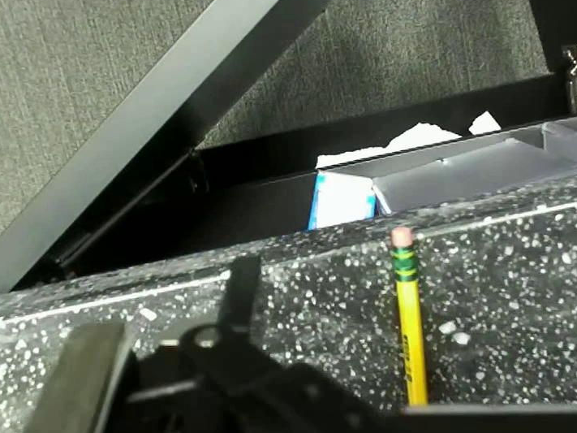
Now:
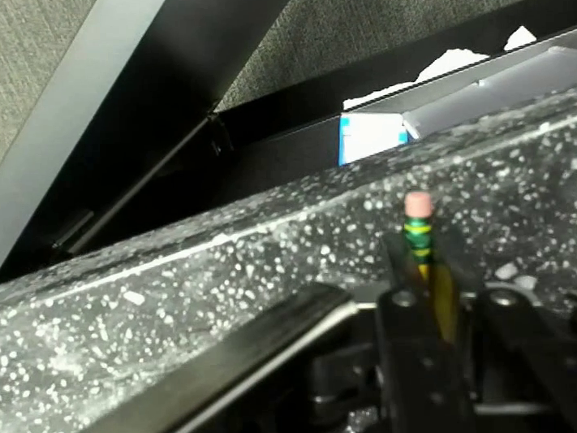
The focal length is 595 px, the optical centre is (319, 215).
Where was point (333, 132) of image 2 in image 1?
[308, 186]
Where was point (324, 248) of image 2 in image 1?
[308, 292]
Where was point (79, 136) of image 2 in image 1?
[113, 174]
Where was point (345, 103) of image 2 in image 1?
[319, 158]
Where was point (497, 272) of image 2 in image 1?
[441, 327]
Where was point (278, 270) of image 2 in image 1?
[269, 306]
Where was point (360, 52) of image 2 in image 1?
[339, 112]
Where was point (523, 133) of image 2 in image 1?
[471, 222]
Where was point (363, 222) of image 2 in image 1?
[341, 276]
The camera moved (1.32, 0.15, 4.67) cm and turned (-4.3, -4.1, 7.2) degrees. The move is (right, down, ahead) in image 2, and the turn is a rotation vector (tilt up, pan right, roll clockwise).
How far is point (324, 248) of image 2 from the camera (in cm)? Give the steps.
Match in image 1: (308, 292)
Lens distortion: small
With the camera's turn undone = (308, 292) rotated by (4.3, 4.1, -7.2) degrees = (357, 245)
Parallax in x = 357 - 324 = 33 px
Pixels from centre = 357 - 319 = 38 px
Depth = (focal length * move right - pixels from centre * move ahead) / parallax = (595 * 1.32 - 38 * 4.67) / 33 = (785.4 - 177.46) / 33 = 607.94 / 33 = 18.4 cm
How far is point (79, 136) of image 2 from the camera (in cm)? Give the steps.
Match in image 1: (113, 174)
Lens distortion: small
With the camera's turn undone = (113, 174) rotated by (4.3, 4.1, -7.2) degrees = (152, 154)
Parallax in x = 152 - 79 = 73 px
Pixels from centre = 152 - 319 = -167 px
Depth = (focal length * move right - pixels from centre * move ahead) / parallax = (595 * 1.32 - (-167) * 4.67) / 73 = (785.4 - (-779.89)) / 73 = 1565.29 / 73 = 21.4 cm
